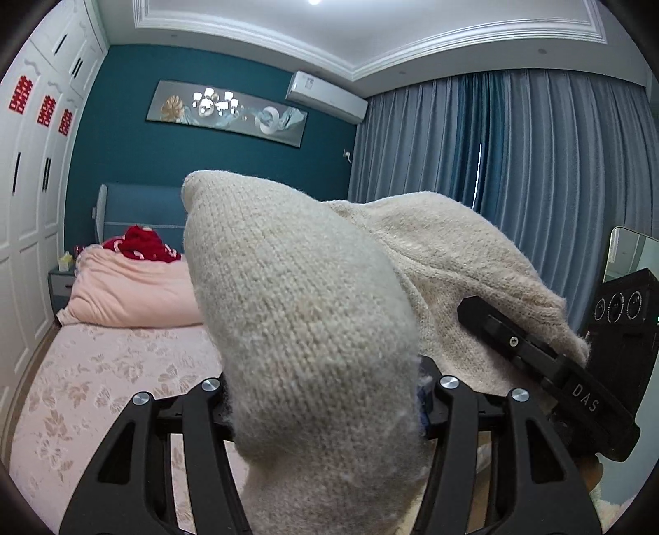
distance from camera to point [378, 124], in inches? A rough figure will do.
86in
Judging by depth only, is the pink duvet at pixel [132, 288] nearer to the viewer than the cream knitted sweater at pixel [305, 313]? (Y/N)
N
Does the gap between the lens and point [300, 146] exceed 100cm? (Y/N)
Y
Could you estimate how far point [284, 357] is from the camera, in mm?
64mm
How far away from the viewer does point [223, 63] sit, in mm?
1551mm
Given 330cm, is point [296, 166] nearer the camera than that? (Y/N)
Y
